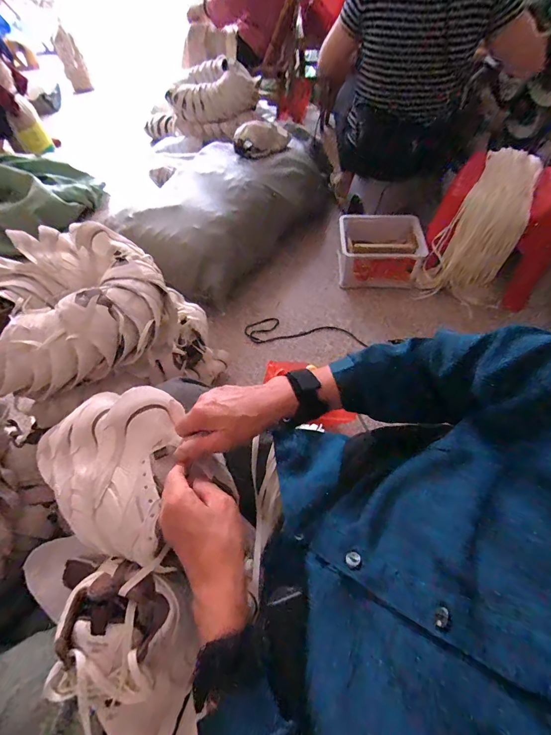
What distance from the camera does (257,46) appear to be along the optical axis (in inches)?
69.58

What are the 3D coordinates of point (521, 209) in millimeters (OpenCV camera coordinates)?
(770, -495, 1063)

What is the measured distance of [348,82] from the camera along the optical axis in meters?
1.274

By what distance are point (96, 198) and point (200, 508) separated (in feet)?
5.609

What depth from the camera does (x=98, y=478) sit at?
37.9cm

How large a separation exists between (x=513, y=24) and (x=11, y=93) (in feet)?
6.638

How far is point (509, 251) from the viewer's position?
1.117m

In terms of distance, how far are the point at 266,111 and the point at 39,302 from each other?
210.6cm

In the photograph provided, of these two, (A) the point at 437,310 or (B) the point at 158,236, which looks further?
(A) the point at 437,310

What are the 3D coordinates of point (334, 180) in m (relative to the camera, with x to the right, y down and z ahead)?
(0.266, -0.844, 1.538)

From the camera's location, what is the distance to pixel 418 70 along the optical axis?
1280mm

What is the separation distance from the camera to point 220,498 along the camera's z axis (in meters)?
0.333

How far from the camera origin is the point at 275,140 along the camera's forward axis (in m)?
1.299

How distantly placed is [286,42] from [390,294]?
1.466 m

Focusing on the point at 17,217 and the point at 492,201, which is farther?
the point at 17,217

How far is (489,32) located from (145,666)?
1.585 meters

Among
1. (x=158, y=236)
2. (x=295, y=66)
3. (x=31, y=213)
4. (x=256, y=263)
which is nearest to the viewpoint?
(x=158, y=236)

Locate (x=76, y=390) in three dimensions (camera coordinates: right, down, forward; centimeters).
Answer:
(-38.7, 4.5, 66.1)

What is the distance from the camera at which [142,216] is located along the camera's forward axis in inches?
42.88

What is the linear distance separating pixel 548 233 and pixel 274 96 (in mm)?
1726

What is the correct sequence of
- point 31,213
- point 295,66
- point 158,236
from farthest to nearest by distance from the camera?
point 295,66, point 31,213, point 158,236

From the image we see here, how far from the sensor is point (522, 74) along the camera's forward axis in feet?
4.144

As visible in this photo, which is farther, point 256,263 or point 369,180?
point 369,180
